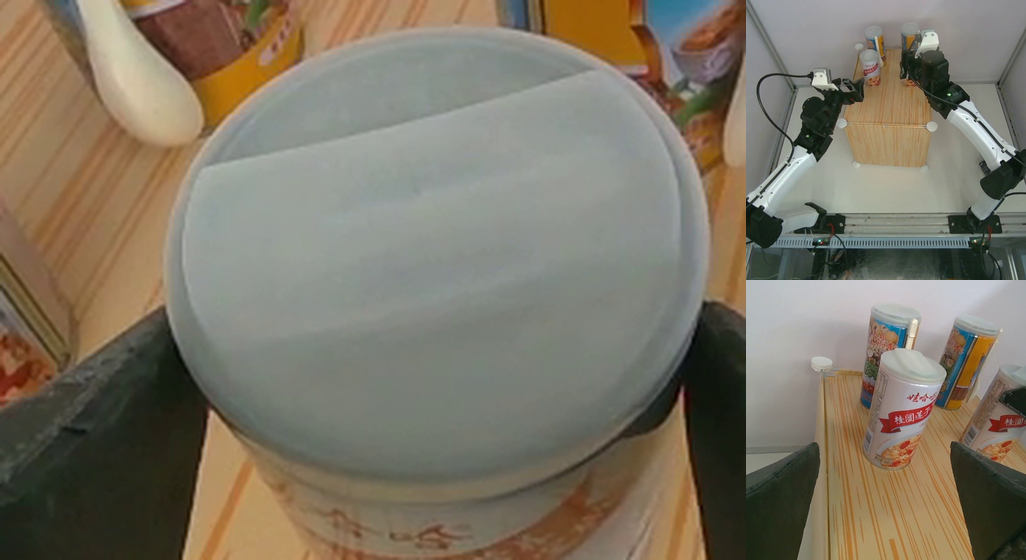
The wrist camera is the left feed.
Question: camera to the white-red can at [436, 243] distance pls
Report lengths in centimeters. Digits only.
Answer: 12.7

Question: camera to point [690, 550] distance pls
Report lengths in centimeters. Digits only.
Answer: 21.8

Question: camera to point [404, 123] distance pls
Report lengths in centimeters. Digits only.
Answer: 13.7

Question: camera to point [366, 346] distance pls
Report lengths in centimeters. Digits only.
Answer: 12.3

Question: camera to point [60, 438] distance pls
Report lengths in centimeters. Digits only.
Answer: 9.8

Question: camera to point [565, 384] distance pls
Report lengths in centimeters. Digits only.
Answer: 11.7

